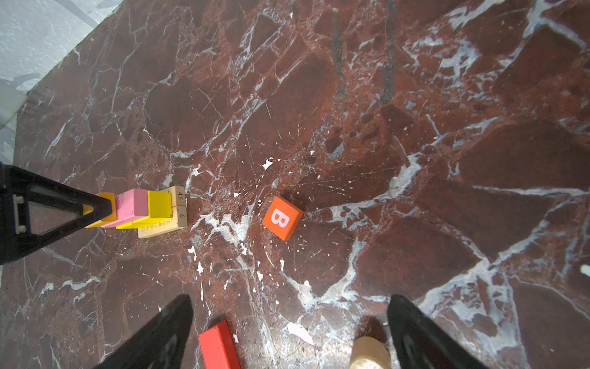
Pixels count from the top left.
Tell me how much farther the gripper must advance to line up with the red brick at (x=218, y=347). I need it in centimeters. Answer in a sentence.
The forward distance from the fingertips along the tool axis to the red brick at (x=218, y=347) is 5.8 centimeters.
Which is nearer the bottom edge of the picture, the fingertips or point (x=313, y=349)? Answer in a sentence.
Point (x=313, y=349) is closer to the bottom edge than the fingertips.
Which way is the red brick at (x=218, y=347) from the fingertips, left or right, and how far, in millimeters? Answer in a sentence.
Centering the tool tip on the red brick at (x=218, y=347) calls for a sideways translation of 68 millimeters left.
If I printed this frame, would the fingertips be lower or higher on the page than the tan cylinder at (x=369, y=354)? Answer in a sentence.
In the frame, the fingertips appear higher than the tan cylinder at (x=369, y=354).
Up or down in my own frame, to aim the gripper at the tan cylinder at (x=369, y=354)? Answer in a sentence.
To aim directly at the tan cylinder at (x=369, y=354), the end effector must shift, in its own frame, down.
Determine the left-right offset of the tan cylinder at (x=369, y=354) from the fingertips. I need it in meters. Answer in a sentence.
Seen from the wrist camera, the tan cylinder at (x=369, y=354) is offset from the fingertips by 0.060 meters right.
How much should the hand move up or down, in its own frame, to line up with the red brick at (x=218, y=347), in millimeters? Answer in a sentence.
The up/down move of the end effector in its own frame that lines it up with the red brick at (x=218, y=347) is 143 millimeters down.
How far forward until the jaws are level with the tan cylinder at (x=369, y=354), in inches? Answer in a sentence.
Counting only the direction the gripper points, the tan cylinder at (x=369, y=354) is ahead of the jaw tips by 0.8 inches.
